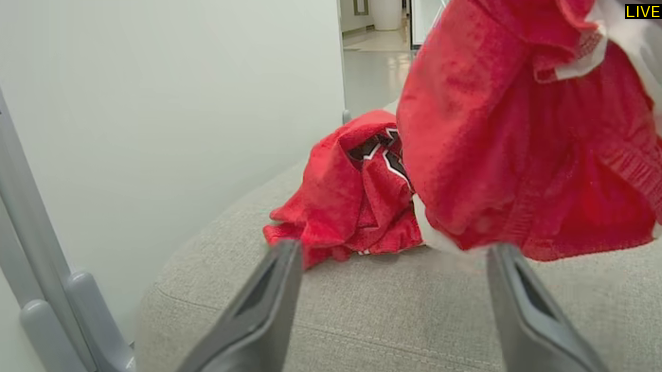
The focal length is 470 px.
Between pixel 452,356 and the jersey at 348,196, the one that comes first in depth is pixel 452,356.
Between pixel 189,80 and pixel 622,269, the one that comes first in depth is pixel 622,269.
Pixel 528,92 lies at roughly 21.2 cm from the camera.
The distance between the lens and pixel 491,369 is 29.9 cm.
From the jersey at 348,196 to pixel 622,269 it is 22.8 cm.
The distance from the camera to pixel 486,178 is 21.8 cm.
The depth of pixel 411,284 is 36.4 cm.
